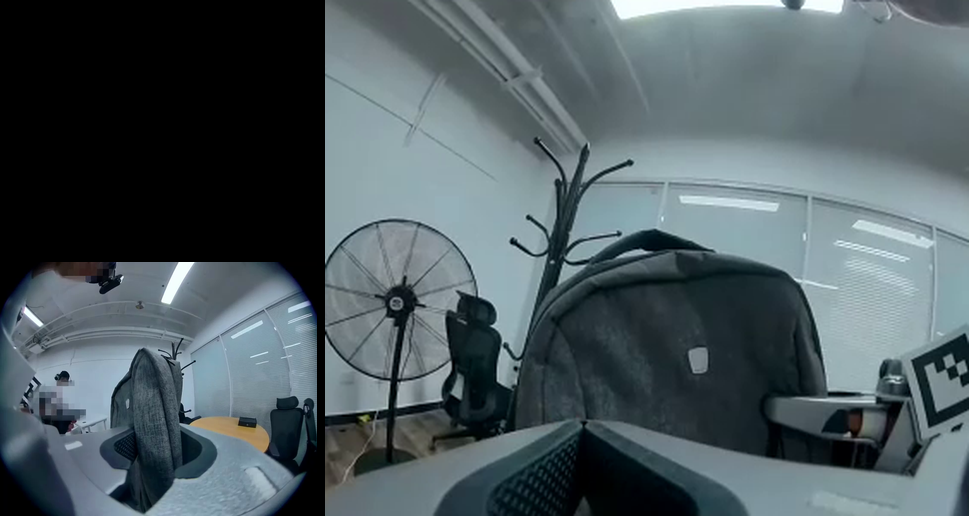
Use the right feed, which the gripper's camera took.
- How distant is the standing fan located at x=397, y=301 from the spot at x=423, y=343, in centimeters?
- 24.1 cm
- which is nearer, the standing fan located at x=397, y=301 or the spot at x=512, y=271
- the standing fan located at x=397, y=301
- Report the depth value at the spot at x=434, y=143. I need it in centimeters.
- 135.5 cm
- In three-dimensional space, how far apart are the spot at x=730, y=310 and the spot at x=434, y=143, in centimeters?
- 205.0 cm
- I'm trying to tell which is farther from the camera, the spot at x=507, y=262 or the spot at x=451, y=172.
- the spot at x=507, y=262
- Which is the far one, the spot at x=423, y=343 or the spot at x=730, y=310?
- the spot at x=423, y=343
